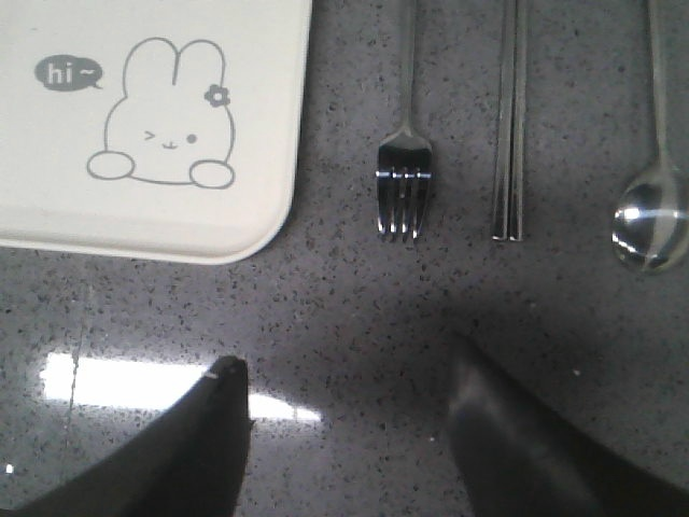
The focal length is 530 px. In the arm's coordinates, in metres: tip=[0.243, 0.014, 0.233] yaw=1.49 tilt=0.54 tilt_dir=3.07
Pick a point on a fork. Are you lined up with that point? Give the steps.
Fork: at (403, 175)
Going straight down, the gripper lands at: (355, 367)
Gap right in the image ≈ 0.024 m
Gap up in the image ≈ 0.084 m
Image right, in the arm's axes = (cos(yaw), sin(yaw)) = (cos(1.49), sin(1.49)) = (0.081, 0.997)
Image up, in the arm's axes = (-sin(yaw), cos(yaw)) = (-0.997, 0.081)
Move = gap right * image right + gap up * image up = 0.024 * (0.081, 0.997) + 0.084 * (-0.997, 0.081) = (-0.082, 0.031) m
Target = tip + move = (0.243, 0.014) + (-0.082, 0.031) = (0.161, 0.045) m
Length of the move = sqrt((-0.082)^2 + 0.031^2) = 0.088 m
Lined up (within 0.02 m)? 0.088 >= 0.02, so no
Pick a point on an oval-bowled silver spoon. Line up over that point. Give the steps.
Oval-bowled silver spoon: at (651, 215)
Going straight down, the gripper lands at: (355, 367)
Gap right in the image ≈ 0.135 m
Gap up in the image ≈ 0.064 m
Image right, in the arm's axes = (cos(yaw), sin(yaw)) = (cos(1.49), sin(1.49)) = (0.081, 0.997)
Image up, in the arm's axes = (-sin(yaw), cos(yaw)) = (-0.997, 0.081)
Move = gap right * image right + gap up * image up = 0.135 * (0.081, 0.997) + 0.064 * (-0.997, 0.081) = (-0.053, 0.140) m
Target = tip + move = (0.243, 0.014) + (-0.053, 0.140) = (0.190, 0.154) m
Length of the move = sqrt((-0.053)^2 + 0.140^2) = 0.150 m
Lined up before the move (within 0.02 m)? 0.150 >= 0.02, so no
